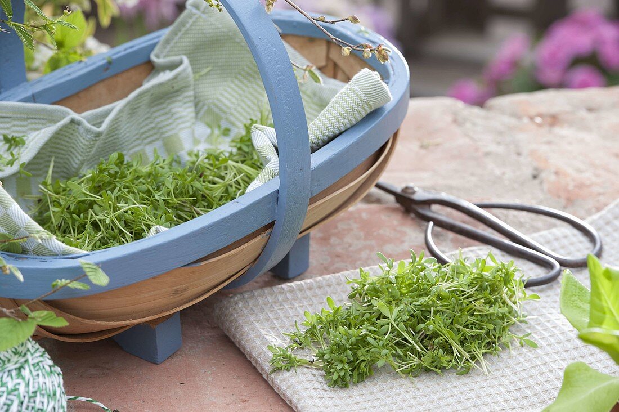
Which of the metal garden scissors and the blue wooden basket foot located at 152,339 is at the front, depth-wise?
the blue wooden basket foot
